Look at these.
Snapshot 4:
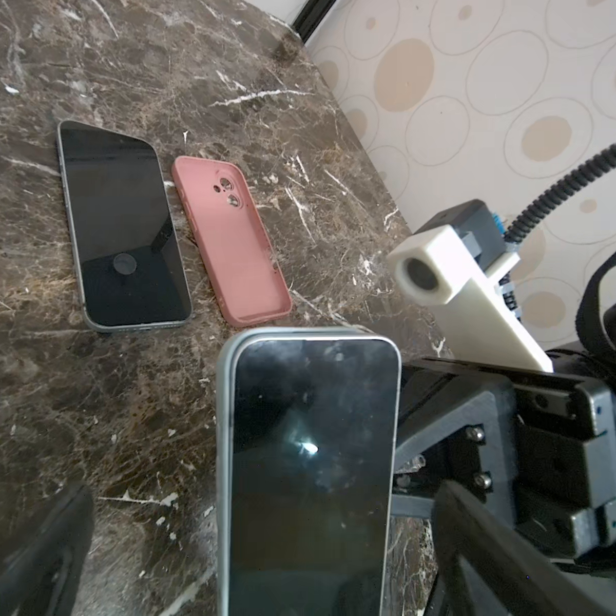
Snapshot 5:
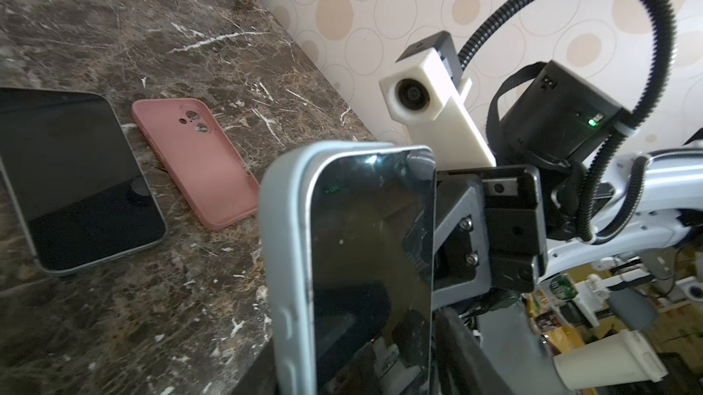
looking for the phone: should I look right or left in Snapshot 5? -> left
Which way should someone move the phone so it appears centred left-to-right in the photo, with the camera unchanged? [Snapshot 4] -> right
